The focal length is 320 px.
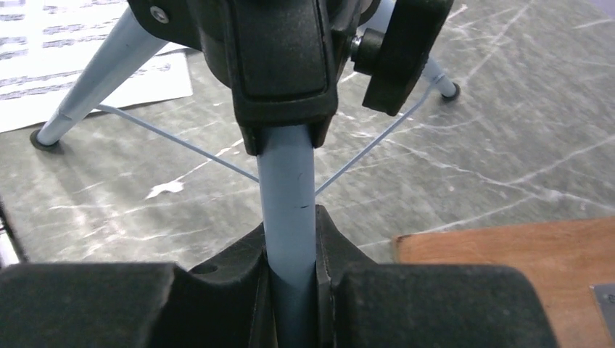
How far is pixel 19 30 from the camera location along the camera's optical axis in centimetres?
33.6

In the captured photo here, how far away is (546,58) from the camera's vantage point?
0.39 m

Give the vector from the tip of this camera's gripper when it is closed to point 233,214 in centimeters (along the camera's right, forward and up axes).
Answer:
(-6.7, 13.8, -2.0)

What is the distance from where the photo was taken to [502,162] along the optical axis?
330 mm

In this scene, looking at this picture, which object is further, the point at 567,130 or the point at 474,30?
the point at 474,30

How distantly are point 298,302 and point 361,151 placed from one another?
0.24 m

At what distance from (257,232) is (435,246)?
0.22 meters

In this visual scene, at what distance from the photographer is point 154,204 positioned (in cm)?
28.5

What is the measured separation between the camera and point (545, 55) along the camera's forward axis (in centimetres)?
38.7

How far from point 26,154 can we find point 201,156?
161 millimetres

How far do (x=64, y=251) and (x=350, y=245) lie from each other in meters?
0.28

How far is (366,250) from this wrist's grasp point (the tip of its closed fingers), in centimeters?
15.7

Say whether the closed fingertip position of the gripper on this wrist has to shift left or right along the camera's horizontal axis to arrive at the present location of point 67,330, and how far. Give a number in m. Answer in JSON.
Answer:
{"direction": "left", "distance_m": 0.018}

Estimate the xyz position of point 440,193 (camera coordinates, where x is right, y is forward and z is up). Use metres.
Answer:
(0.126, 0.312, -0.021)

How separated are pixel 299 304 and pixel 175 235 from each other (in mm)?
224

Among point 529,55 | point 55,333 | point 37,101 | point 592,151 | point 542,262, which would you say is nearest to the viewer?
point 55,333

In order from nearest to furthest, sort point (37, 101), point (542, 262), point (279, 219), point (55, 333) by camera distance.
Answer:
1. point (55, 333)
2. point (279, 219)
3. point (542, 262)
4. point (37, 101)

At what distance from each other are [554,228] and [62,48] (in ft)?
1.74

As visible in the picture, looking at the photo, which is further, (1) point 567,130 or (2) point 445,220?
(1) point 567,130

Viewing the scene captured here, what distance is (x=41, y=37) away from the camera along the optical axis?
1.097 ft

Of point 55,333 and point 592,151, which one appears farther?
point 592,151

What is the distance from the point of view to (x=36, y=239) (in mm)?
267

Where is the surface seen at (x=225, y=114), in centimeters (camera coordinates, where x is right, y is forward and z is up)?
(-8.9, 32.2, 5.9)

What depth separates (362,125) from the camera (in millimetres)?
331

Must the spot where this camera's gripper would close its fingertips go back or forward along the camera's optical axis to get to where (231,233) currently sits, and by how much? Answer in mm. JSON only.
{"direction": "forward", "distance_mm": 133}

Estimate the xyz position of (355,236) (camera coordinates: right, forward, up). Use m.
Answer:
(0.039, 0.290, -0.059)

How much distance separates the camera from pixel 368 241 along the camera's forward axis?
0.950 ft
